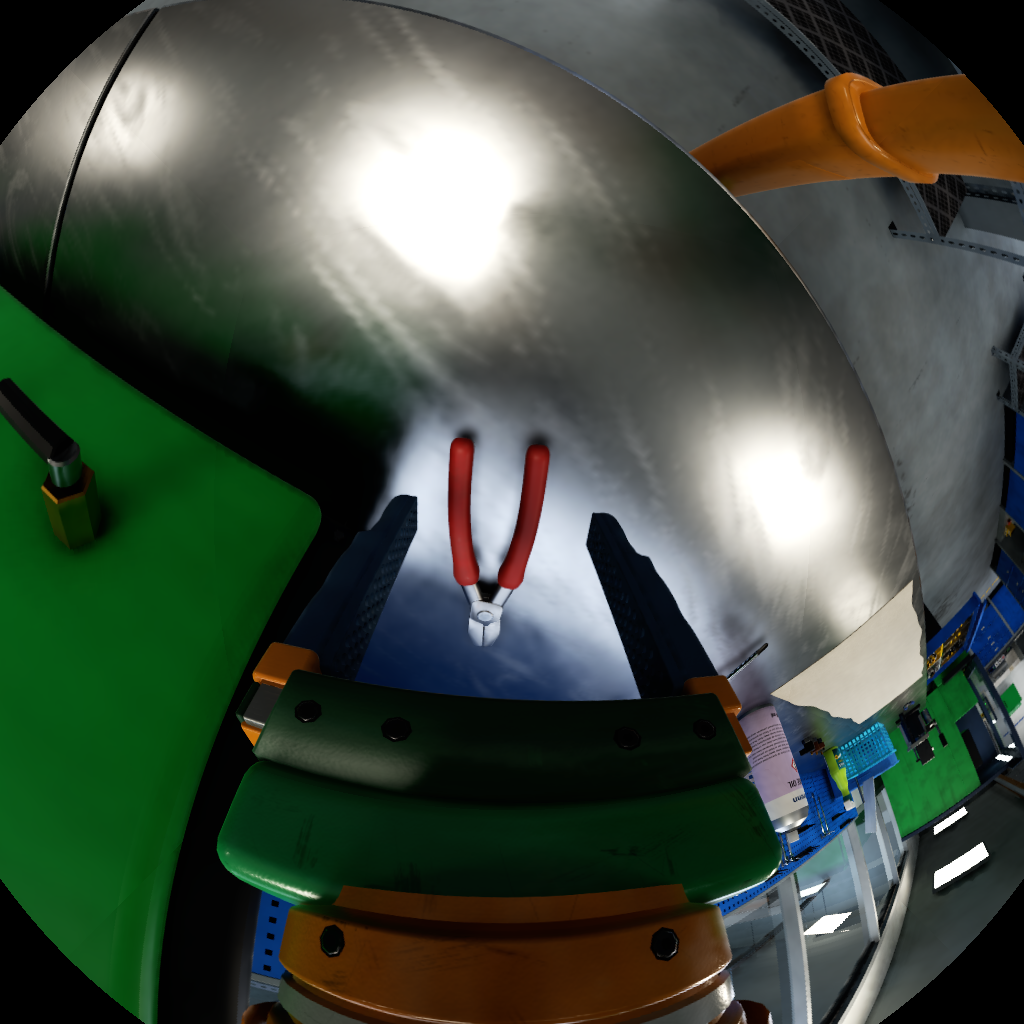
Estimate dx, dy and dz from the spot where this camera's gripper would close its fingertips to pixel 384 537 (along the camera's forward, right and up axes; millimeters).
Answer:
(-43, -40, -5)

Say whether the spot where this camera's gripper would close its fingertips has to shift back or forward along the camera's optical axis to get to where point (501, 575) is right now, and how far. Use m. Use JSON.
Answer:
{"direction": "forward", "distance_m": 0.077}

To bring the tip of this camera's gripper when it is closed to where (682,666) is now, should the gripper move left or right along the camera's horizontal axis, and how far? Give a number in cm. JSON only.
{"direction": "right", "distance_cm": 4.5}

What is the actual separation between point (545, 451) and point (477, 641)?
167mm

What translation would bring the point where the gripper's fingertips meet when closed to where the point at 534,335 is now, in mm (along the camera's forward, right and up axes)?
(3, 14, 90)

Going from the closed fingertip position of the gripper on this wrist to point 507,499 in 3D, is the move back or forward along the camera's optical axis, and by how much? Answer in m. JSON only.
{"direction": "forward", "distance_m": 0.058}

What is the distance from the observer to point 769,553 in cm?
25.6

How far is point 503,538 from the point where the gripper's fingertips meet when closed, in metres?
0.077

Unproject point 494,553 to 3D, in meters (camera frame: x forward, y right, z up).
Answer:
(0.251, -0.012, -0.028)

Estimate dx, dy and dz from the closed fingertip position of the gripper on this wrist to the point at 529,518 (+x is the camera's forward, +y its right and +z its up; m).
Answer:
(0.050, 0.014, 0.000)

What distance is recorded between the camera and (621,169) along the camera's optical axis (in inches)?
4.73

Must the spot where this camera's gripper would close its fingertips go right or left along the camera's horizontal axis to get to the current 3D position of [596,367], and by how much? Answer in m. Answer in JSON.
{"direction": "right", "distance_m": 0.046}

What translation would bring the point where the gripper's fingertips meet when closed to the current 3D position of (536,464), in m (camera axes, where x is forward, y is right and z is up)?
(0.030, 0.016, 0.029)

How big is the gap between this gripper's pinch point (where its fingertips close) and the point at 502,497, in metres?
0.059

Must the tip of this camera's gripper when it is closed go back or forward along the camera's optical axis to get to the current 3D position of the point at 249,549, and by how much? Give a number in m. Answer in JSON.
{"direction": "back", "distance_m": 0.037}

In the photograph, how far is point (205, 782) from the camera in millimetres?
74

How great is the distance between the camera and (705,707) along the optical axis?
58mm

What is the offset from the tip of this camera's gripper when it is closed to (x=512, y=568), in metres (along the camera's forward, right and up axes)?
(0.071, 0.004, -0.032)
